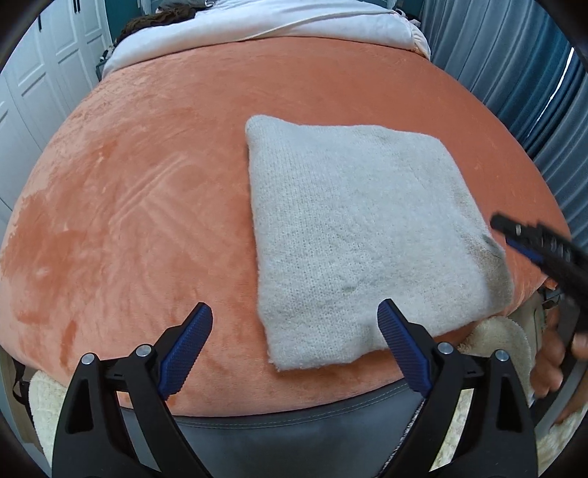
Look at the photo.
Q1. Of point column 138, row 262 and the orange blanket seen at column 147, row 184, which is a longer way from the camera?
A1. orange blanket seen at column 147, row 184

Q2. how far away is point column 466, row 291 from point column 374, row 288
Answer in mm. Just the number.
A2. 93

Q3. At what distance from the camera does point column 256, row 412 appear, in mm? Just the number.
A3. 157

